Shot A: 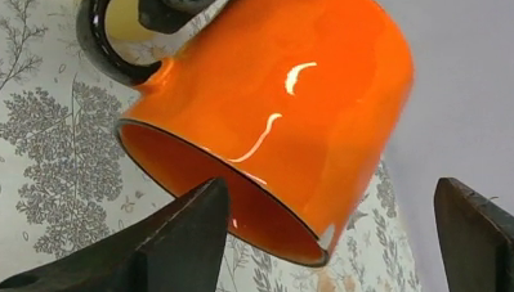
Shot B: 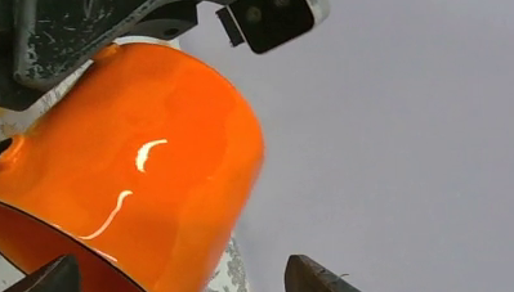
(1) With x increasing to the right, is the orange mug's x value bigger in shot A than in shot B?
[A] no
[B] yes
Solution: B
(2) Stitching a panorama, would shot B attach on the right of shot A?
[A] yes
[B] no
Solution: A
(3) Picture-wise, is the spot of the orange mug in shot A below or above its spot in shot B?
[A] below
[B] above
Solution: B
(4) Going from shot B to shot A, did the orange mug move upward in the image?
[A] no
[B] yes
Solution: B
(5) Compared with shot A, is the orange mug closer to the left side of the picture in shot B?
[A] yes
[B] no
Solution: A
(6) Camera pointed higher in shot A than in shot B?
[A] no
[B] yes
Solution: A
